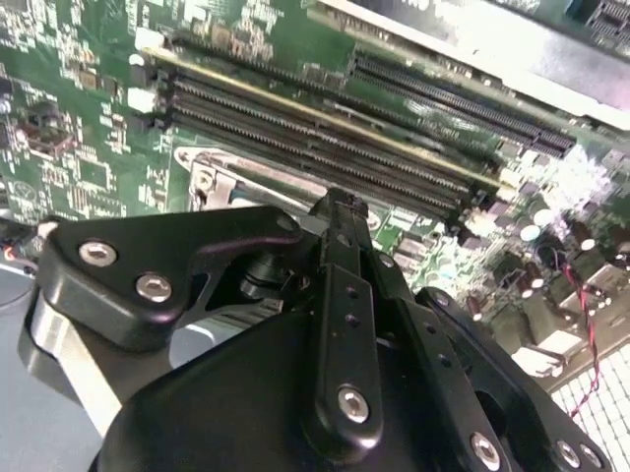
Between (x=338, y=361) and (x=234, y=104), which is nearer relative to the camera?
(x=338, y=361)

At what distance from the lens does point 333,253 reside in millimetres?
108

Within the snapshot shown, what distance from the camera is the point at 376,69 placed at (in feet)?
0.452

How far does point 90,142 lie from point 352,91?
127 millimetres

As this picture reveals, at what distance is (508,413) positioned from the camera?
3.60 inches

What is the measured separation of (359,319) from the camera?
3.27 inches

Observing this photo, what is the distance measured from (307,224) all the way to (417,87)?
65 mm

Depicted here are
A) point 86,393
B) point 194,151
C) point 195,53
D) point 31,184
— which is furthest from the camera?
point 31,184

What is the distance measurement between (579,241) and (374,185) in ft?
0.307

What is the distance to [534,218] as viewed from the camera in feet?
0.552

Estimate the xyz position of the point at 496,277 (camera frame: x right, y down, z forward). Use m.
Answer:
(0.092, 0.022, 0.195)

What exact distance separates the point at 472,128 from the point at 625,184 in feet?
0.234

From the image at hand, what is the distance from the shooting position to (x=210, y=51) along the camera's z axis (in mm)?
145

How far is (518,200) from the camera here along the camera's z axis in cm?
17.2

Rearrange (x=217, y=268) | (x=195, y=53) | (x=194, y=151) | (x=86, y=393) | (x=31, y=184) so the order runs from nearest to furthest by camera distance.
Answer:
(x=86, y=393) → (x=217, y=268) → (x=195, y=53) → (x=194, y=151) → (x=31, y=184)

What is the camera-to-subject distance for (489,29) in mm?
75

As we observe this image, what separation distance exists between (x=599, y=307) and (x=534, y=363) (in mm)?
41

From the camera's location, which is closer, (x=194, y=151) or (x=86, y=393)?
(x=86, y=393)

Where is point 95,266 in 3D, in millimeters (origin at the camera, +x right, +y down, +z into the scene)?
(-37, 6, 67)

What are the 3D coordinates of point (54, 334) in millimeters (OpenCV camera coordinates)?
(-47, 18, 70)

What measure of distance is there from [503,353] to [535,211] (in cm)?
9.0

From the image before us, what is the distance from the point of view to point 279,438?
59 millimetres

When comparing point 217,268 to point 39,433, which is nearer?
point 217,268
